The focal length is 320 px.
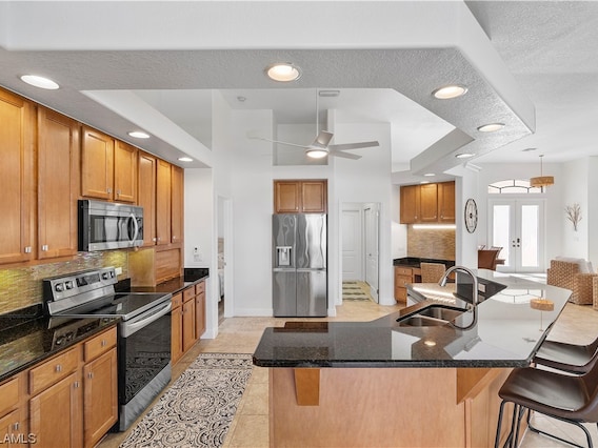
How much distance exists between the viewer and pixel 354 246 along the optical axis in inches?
343

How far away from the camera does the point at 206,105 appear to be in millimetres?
4263

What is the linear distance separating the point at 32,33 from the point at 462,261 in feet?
21.2

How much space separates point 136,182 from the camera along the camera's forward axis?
10.3 ft

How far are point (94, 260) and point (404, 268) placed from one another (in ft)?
17.0

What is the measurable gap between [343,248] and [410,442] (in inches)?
283

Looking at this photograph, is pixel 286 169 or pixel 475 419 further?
pixel 286 169

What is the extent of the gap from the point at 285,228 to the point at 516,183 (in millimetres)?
7196

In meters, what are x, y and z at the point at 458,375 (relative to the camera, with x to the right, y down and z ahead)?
(0.80, 0.76, 1.61)

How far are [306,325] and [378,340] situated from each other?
47cm

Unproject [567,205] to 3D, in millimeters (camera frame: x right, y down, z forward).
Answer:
(6853, -469, 8116)

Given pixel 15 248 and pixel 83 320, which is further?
pixel 83 320

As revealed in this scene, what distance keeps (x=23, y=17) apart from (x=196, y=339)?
11.1ft

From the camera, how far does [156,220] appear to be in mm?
3530

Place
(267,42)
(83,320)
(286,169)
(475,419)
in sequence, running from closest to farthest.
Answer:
(267,42) → (475,419) → (83,320) → (286,169)

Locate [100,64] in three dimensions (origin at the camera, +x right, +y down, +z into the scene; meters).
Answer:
(-0.93, -0.75, 1.53)

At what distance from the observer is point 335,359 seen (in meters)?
1.41

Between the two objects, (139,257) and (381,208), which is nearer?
(139,257)

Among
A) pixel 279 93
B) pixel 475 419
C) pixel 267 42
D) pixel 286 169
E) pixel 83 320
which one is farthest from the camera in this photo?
pixel 286 169

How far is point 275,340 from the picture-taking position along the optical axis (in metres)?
1.67

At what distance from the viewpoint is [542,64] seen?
2737 mm

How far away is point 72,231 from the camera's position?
2.34 m

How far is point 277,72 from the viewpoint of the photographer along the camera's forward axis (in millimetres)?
1593
